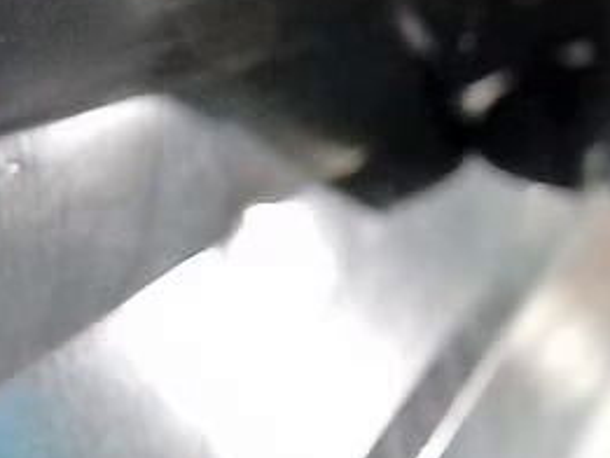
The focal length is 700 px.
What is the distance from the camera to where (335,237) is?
14.0cm

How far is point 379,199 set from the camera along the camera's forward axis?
6.01 inches

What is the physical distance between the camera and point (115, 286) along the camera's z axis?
0.103 meters

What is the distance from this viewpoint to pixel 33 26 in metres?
0.078

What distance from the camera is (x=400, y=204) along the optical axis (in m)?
0.157

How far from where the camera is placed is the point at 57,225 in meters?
0.098

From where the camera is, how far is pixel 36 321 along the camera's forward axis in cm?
9.3

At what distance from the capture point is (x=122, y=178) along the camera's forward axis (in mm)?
108

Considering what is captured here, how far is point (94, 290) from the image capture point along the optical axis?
100 mm
